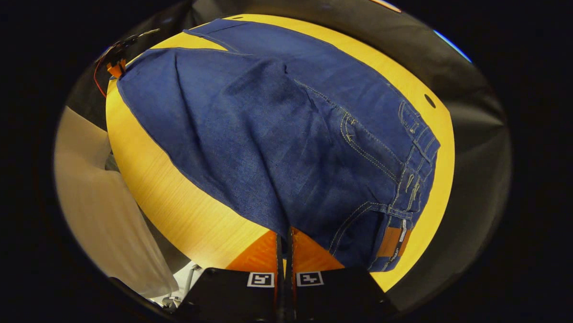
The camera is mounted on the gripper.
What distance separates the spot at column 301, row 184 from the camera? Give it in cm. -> Roughly 15.9 cm from the viewpoint.
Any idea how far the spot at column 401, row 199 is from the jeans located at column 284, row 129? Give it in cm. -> Estimated: 19.0 cm.
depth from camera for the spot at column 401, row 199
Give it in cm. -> About 16.4 cm.
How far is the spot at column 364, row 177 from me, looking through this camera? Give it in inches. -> It's roughly 6.6 in from the lens.
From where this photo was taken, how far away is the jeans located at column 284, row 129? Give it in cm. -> Roughly 16.9 cm from the viewpoint.
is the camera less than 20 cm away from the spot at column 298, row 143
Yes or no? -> Yes.
